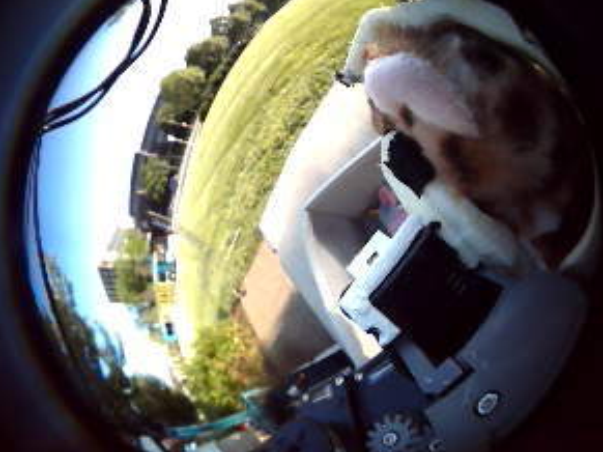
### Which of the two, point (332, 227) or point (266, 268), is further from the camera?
point (266, 268)

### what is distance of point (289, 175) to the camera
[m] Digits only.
0.459

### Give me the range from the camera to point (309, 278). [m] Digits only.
0.390

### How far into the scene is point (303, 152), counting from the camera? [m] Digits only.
0.419

